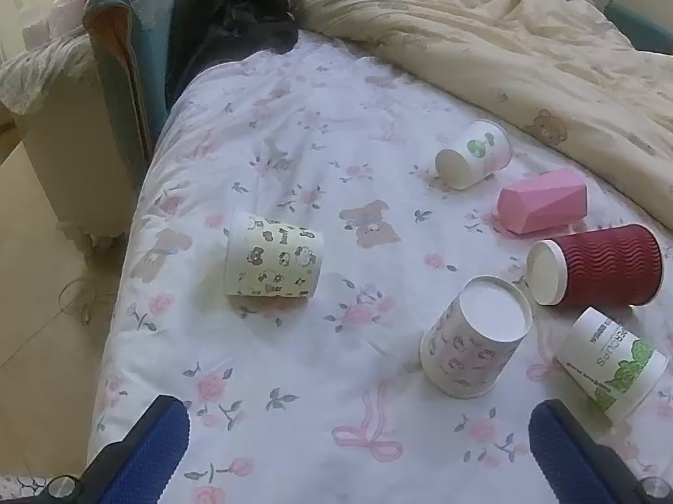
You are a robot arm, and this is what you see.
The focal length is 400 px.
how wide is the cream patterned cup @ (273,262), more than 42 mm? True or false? True
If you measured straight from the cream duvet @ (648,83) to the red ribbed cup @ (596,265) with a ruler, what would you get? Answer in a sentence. Measured point to point, the cream duvet and the red ribbed cup @ (596,265) are 740 mm apart.
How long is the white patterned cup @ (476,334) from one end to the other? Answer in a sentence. Along its longest axis, the white patterned cup @ (476,334) measures 91 mm.
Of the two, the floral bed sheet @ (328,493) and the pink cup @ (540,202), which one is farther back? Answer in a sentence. Of the floral bed sheet and the pink cup @ (540,202), the one sitting further away is the pink cup.
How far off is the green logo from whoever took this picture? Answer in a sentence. Looking through the camera, the green logo is about 419 mm away.
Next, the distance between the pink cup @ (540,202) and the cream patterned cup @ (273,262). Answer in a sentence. The distance from the pink cup @ (540,202) to the cream patterned cup @ (273,262) is 279 mm.
